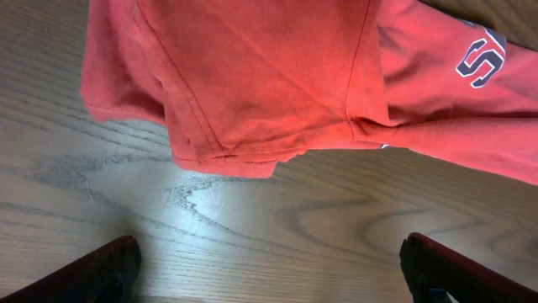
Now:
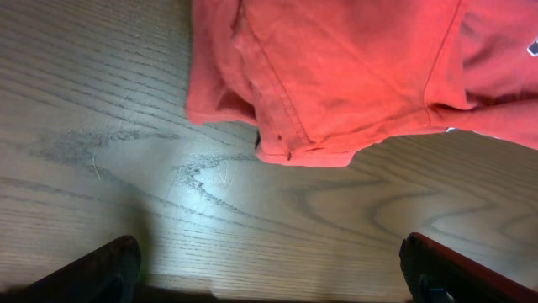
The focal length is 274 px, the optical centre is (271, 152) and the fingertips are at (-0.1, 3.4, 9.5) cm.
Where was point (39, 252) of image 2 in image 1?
[28, 276]
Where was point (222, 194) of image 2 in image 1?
[214, 214]
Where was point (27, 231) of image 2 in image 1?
[17, 255]
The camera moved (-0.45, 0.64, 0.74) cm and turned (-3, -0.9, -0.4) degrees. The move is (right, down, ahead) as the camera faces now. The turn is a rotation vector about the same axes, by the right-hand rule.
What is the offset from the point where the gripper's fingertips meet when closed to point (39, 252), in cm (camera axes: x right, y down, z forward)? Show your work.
In image 1: (28, 276)
Lens distortion: small
With the camera's turn undone = (28, 276) rotated by (3, 0.9, 0.4) degrees = (40, 256)
Disparity in y = 256 - 252 = 4 px, too small to triangulate
Depth by eye ~ 24.6 cm
Right of the camera ~ -21.1 cm
Down from the camera ~ 9.1 cm
From the fingertips = (right, down, depth) - fingertips = (-21.1, 9.1, 24.6) - (-0.1, 3.4, 9.5) = (-21.0, 5.7, 15.1) cm
Would closing now pinch that exact spot? no
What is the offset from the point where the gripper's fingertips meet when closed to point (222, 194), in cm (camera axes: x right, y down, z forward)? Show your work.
In image 1: (214, 214)
Lens distortion: small
With the camera's turn undone = (214, 214) rotated by (3, 0.9, 0.4) degrees = (219, 199)
Disparity in y = 199 - 194 = 5 px, too small to triangulate
Depth by eye ~ 26.2 cm
Right of the camera = (x - centre x) * depth / focal length = (222 - 271) * 26.2 / 274 = -4.7 cm
Down from the camera = (y - centre y) * depth / focal length = (194 - 152) * 26.2 / 274 = 4.0 cm
From the fingertips = (right, down, depth) - fingertips = (-4.7, 4.0, 26.2) - (-0.1, 3.4, 9.5) = (-4.6, 0.6, 16.7) cm
Would closing now pinch that exact spot? no
